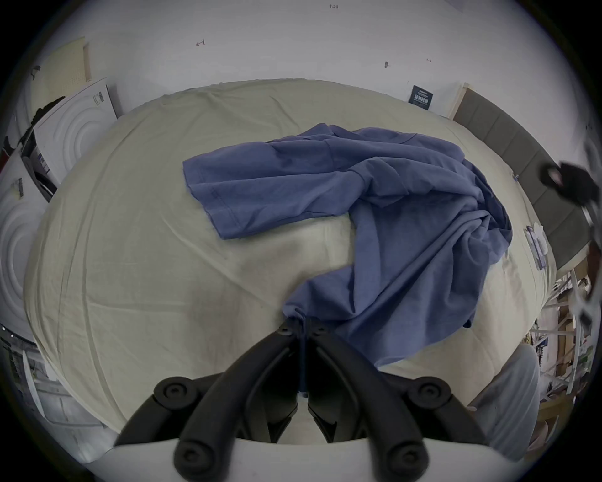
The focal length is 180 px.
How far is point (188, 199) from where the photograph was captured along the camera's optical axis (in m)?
0.169

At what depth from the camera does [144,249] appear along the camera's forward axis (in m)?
0.136

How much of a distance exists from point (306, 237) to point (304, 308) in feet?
0.208

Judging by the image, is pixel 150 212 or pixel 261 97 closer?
pixel 150 212

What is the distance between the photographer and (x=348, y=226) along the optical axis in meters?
0.167

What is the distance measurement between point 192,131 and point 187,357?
1.129 feet

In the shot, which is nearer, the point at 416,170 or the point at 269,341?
the point at 269,341

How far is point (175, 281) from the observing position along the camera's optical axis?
0.127 m

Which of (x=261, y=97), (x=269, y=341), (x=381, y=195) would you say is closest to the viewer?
(x=269, y=341)

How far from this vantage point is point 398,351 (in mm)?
107

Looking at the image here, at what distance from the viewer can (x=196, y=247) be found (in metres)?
0.143

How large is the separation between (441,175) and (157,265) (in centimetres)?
32.2

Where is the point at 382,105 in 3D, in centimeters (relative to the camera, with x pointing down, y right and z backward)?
(-46.8, 27.8, -45.3)

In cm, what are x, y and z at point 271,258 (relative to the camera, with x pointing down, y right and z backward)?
(1.4, -2.5, -14.5)

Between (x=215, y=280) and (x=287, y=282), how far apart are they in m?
0.058

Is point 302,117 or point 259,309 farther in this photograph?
point 302,117

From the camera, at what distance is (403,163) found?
0.531 ft

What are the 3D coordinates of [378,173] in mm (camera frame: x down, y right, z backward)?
(-69, 78, -161)

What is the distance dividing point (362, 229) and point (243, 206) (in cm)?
11.2

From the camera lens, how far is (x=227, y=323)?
11.7 centimetres

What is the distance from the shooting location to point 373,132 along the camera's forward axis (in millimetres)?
232

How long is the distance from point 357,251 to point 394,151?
0.437 ft

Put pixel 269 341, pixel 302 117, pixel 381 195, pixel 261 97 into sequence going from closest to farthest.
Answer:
pixel 269 341 < pixel 381 195 < pixel 302 117 < pixel 261 97
